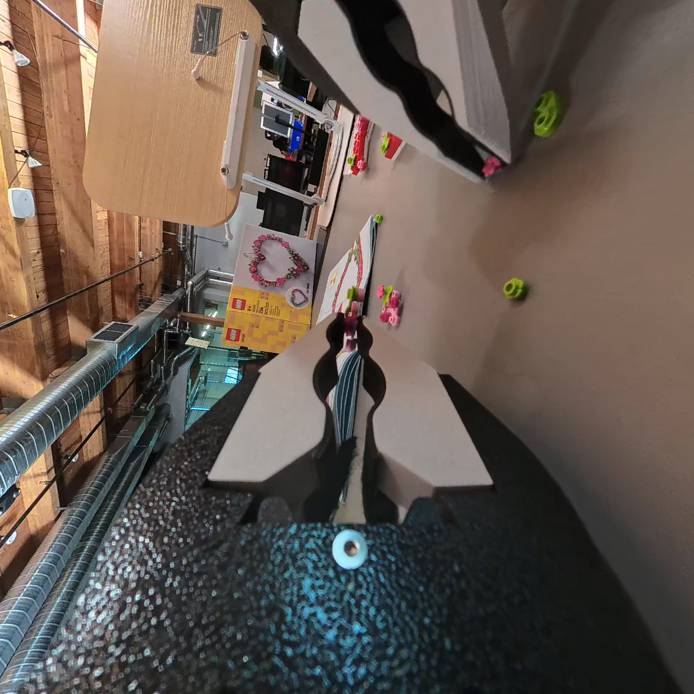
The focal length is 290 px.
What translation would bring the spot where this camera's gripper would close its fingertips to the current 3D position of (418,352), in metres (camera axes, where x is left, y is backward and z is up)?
(-0.041, -0.016, -0.018)

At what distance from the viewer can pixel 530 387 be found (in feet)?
0.320

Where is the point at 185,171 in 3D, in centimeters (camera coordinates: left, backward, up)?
(24.7, -44.4, 26.7)

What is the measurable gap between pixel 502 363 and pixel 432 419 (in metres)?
0.049

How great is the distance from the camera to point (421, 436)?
7.4 centimetres

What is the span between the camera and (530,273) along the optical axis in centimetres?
10.4

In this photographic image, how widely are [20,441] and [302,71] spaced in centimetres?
364.0

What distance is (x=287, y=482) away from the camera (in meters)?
0.066

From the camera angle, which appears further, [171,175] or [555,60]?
[171,175]

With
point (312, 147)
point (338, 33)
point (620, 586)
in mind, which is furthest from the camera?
point (312, 147)

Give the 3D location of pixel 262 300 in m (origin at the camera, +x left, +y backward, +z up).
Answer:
(0.145, -0.500, 0.080)

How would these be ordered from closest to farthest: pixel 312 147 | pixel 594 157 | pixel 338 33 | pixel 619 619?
pixel 619 619
pixel 594 157
pixel 338 33
pixel 312 147

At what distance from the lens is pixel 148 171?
44.4 cm

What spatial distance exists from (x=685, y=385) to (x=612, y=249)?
0.039m

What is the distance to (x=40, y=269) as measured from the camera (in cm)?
349.0

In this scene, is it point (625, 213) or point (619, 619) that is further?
point (625, 213)

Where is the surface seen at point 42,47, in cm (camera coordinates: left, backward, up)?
(312.1, -298.0, 306.9)

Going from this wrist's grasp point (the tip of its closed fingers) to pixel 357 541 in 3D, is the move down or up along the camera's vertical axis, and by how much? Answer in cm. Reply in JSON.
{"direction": "down", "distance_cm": 5.0}

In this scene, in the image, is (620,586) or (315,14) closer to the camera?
(620,586)

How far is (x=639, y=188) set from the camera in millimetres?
76

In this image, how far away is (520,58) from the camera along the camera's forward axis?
0.125 meters

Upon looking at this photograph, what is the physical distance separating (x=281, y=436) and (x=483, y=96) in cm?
13.2

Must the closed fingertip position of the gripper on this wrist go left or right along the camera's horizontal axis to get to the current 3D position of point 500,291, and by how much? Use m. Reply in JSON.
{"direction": "right", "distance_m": 0.061}

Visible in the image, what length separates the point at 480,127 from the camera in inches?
4.32

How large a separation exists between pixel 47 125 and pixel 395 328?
5146 millimetres

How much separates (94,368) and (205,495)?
14.774 ft

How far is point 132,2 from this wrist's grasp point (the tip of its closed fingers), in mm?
653
